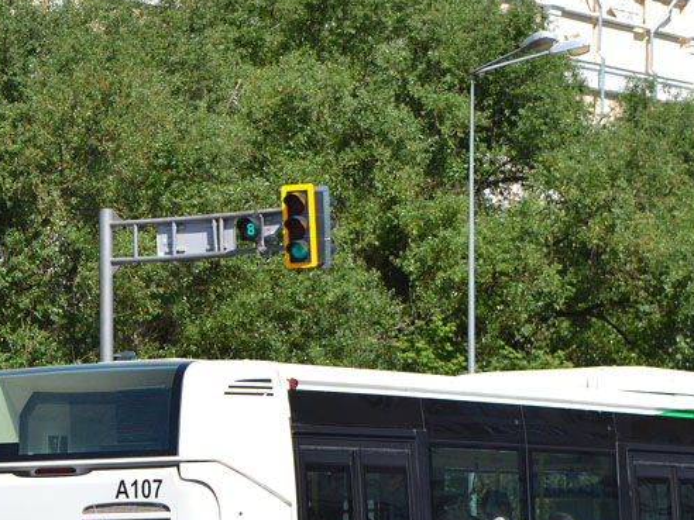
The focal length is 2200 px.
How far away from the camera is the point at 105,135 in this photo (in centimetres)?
3001

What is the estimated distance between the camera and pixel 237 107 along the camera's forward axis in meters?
36.3

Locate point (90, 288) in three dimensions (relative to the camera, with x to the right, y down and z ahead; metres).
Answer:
(-3.49, 0.39, 30.10)

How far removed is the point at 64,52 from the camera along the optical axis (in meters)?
30.9

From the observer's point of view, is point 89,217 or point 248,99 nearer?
point 89,217

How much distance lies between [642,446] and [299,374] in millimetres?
3831

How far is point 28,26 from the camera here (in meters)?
31.4

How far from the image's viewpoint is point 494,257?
124ft

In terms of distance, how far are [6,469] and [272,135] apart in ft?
79.2

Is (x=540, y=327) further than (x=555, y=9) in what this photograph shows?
No

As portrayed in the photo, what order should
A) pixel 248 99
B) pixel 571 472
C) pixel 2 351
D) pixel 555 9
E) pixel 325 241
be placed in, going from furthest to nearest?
pixel 555 9 → pixel 248 99 → pixel 2 351 → pixel 325 241 → pixel 571 472

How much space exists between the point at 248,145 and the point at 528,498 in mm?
19072

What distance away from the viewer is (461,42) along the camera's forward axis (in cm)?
3973

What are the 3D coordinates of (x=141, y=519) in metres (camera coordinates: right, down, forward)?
(-1.15, 1.46, 12.38)

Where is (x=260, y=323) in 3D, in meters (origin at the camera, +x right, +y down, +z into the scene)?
(-1.21, 0.88, 30.69)

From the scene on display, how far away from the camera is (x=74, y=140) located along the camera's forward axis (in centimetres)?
2984

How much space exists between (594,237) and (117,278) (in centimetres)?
1176

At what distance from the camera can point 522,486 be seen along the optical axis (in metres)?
14.7

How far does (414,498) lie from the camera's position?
13758mm

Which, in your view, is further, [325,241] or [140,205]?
[140,205]

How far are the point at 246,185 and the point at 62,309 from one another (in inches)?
128

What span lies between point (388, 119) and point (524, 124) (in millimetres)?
3781

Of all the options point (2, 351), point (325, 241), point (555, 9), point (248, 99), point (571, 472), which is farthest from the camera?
point (555, 9)
